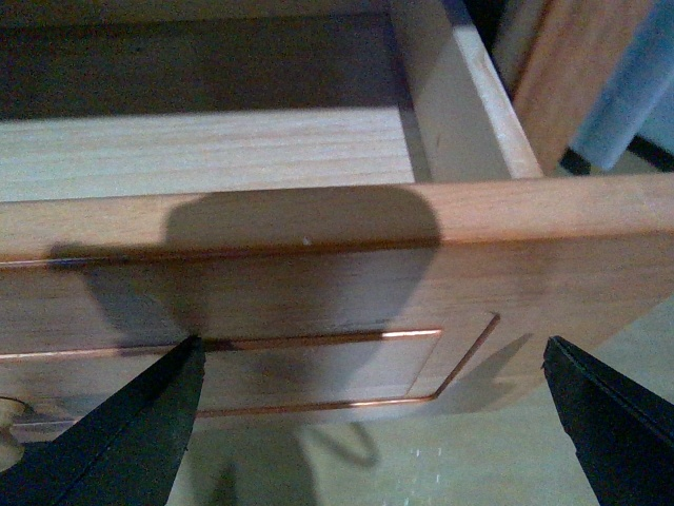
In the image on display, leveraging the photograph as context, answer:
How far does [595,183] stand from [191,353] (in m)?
0.089

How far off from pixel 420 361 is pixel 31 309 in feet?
0.317

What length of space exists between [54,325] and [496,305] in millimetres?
97

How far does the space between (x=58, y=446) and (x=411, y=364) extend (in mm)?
89

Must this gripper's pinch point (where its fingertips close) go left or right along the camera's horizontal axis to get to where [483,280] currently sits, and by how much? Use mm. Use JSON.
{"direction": "right", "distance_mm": 22}

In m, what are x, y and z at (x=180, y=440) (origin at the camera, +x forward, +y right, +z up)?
(0.088, -0.033, -0.039)

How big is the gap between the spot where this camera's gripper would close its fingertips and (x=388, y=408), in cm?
8.2

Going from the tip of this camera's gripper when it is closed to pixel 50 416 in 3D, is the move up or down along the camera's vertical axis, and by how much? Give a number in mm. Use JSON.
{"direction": "down", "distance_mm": 31}

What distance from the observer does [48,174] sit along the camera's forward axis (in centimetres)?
21.8

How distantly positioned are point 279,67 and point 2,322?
224mm

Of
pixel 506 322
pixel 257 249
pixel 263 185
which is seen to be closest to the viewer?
pixel 257 249

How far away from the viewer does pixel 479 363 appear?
0.129 meters

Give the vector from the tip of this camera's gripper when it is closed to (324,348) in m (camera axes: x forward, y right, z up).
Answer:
(0.008, -0.011, -0.001)

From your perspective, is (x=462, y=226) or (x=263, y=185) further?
(x=263, y=185)

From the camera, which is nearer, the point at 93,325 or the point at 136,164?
the point at 93,325

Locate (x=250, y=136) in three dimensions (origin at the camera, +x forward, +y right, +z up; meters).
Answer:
(0.233, -0.048, 0.068)

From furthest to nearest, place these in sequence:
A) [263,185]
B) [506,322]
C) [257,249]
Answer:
[263,185] → [506,322] → [257,249]

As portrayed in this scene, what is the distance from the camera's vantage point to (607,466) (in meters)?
0.081

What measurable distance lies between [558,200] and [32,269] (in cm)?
9.5

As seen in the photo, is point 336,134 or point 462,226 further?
point 336,134

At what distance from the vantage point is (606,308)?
0.102 m

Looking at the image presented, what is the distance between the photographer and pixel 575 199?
0.078 metres

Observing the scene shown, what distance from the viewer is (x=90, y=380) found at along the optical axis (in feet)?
0.377

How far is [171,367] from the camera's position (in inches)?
3.33

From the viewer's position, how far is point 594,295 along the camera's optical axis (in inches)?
3.79

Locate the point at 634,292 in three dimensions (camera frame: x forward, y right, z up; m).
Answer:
(0.096, 0.069, -0.008)

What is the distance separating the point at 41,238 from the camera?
0.072m
